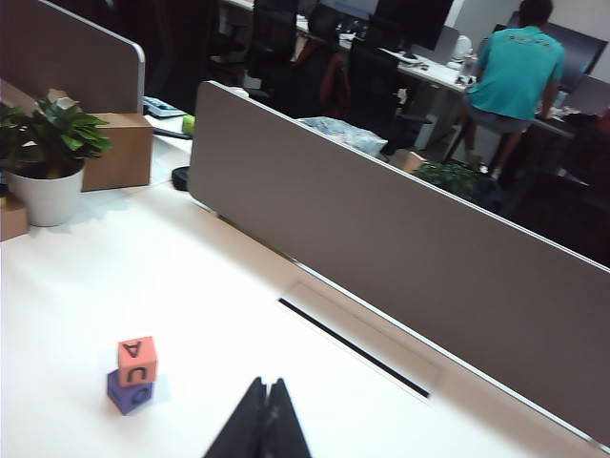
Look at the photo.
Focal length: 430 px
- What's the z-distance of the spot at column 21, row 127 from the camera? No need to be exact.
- That's 89 cm.
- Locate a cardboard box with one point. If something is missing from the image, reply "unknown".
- column 119, row 152
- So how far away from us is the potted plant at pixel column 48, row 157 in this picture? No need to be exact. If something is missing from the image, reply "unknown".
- The camera is 91 cm from the potted plant at pixel column 48, row 157.
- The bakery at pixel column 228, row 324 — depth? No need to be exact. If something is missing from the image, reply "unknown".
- unknown
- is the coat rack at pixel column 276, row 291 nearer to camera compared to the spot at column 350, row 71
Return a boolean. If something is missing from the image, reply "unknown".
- unknown
